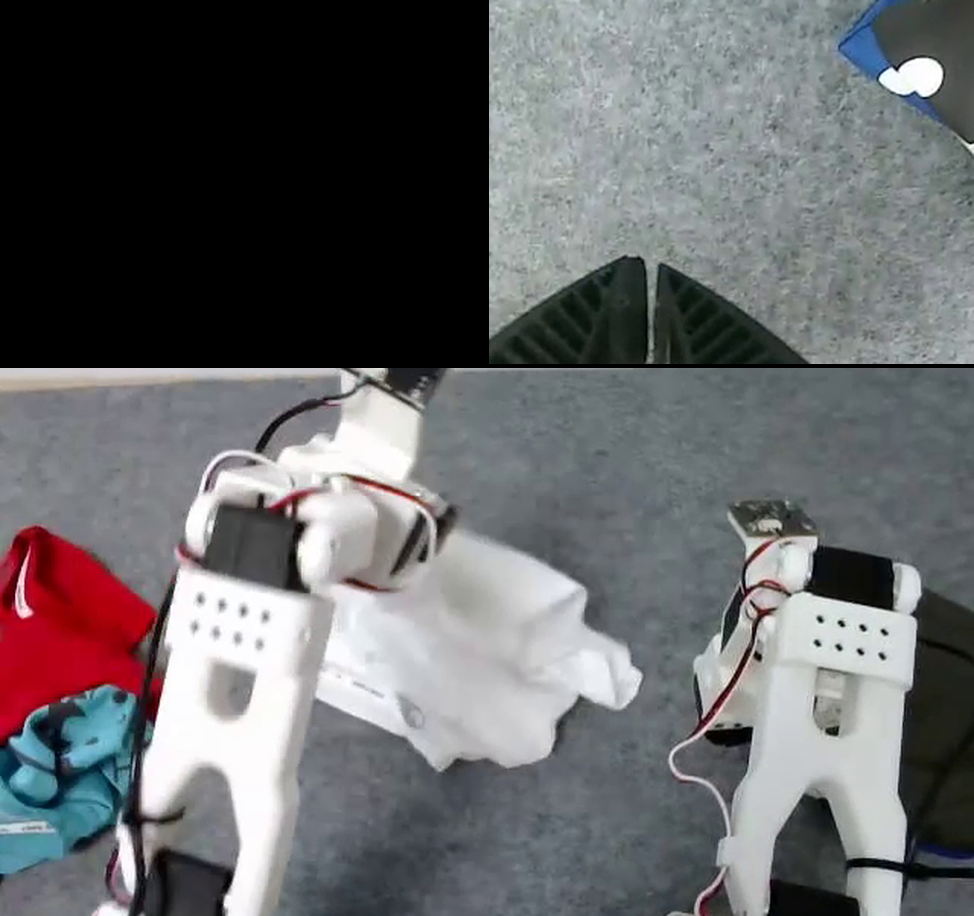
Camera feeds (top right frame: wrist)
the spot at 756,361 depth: 0.106 m
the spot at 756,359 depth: 0.107 m
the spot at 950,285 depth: 0.235 m
